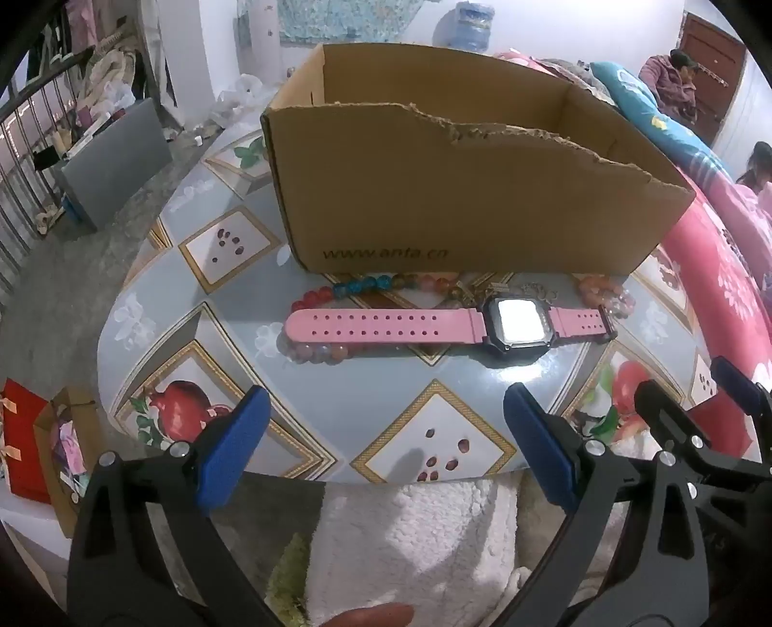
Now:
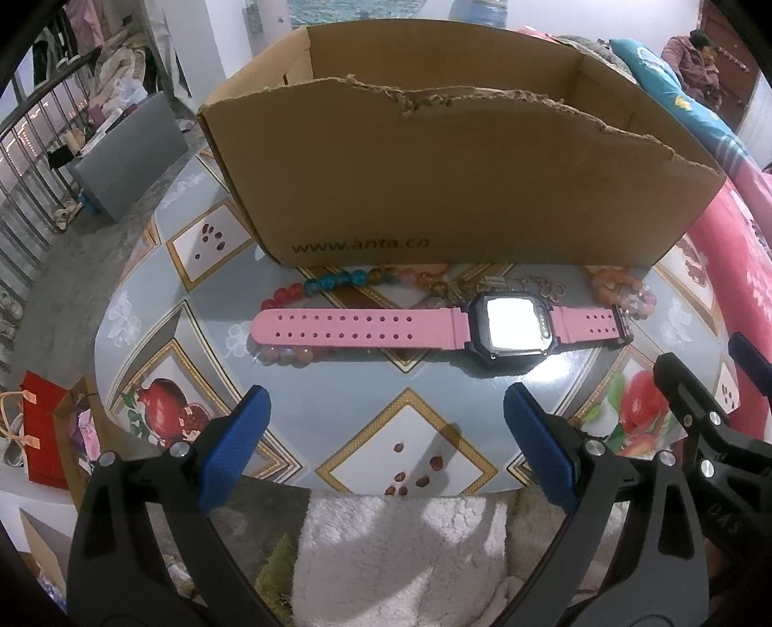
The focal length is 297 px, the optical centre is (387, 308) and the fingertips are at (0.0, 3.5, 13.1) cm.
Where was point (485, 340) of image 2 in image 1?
[499, 334]
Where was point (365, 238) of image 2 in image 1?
[392, 247]
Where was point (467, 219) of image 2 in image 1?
[483, 233]
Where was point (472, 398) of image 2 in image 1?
[490, 386]
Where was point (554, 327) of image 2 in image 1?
[553, 323]
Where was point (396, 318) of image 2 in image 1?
[423, 317]
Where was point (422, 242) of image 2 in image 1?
[441, 253]
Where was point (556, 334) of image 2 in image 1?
[555, 330]
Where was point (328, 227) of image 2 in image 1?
[364, 236]
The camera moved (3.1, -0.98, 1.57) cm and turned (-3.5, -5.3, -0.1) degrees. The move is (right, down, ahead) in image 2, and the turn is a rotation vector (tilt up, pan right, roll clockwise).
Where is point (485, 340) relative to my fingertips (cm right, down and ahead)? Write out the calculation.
In image 1: (499, 334)
Lens distortion: too large to triangulate
Depth ≈ 13.9 cm
Right of the camera ≈ 4.8 cm
Down from the camera ≈ 1.6 cm
Offset = (right, down, depth) - fingertips = (4.8, 1.6, 13.9) - (0.0, 3.5, 13.1) = (4.8, -1.9, 0.8) cm
Between the fingers? maybe
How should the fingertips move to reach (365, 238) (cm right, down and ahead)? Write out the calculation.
In image 1: (392, 247)
Lens distortion: small
Corrected for the turn = (392, 247) rotated by (3.5, 5.3, 0.1) degrees = (420, 227)
Parallax in x = 420 - 365 = 55 px
Pixels from centre = 420 - 387 = 33 px
Depth = (focal length × move right - pixels from centre × move ahead) / parallax = (297 × 3.1 - 33 × 1.57) / 55 = (920.7 - 51.81) / 55 = 868.89 / 55 = 15.8 cm
Right of the camera = (x - centre x) × depth / focal length = (365 - 387) × 15.8 / 297 = -1.2 cm
Down from the camera = (y - centre y) × depth / focal length = (238 - 308) × 15.8 / 297 = -3.7 cm
Offset = (right, down, depth) - fingertips = (-1.2, -3.7, 15.8) - (0.0, 3.5, 13.1) = (-1.2, -7.2, 2.7) cm
Between the fingers? no
